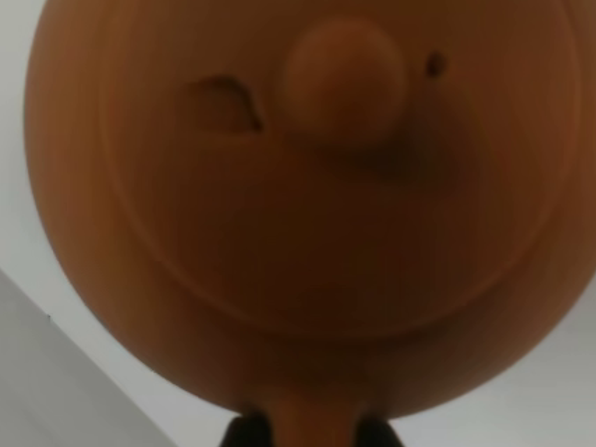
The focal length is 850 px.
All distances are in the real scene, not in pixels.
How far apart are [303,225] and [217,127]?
0.015 m

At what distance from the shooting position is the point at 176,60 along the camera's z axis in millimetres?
98

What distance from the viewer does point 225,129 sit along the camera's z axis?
0.099 metres

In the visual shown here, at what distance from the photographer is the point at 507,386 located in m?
0.240

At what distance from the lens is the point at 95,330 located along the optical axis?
32.4cm

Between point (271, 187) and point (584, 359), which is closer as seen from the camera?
point (271, 187)

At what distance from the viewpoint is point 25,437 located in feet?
1.159

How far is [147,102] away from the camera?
0.323 ft

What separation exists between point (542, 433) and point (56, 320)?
188 millimetres

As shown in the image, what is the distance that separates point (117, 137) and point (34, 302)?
25.2 centimetres

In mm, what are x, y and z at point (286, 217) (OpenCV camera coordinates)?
(-1, -1, 98)

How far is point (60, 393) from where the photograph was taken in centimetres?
35.4

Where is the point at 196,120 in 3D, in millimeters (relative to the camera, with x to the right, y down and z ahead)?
(-12, -12, 98)

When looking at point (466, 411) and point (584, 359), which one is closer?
point (584, 359)

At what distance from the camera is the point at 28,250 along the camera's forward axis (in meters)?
0.317

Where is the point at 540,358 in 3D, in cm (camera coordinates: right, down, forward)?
(6.5, 3.6, 23.0)

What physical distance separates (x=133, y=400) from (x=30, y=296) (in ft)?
0.189

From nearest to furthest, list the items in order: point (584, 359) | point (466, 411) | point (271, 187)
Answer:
1. point (271, 187)
2. point (584, 359)
3. point (466, 411)

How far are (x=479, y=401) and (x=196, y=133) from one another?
17.5cm

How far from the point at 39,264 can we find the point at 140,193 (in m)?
0.234

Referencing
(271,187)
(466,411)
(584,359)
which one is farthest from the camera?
(466,411)

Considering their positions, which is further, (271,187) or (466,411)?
(466,411)

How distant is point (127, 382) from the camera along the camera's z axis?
33.4 centimetres
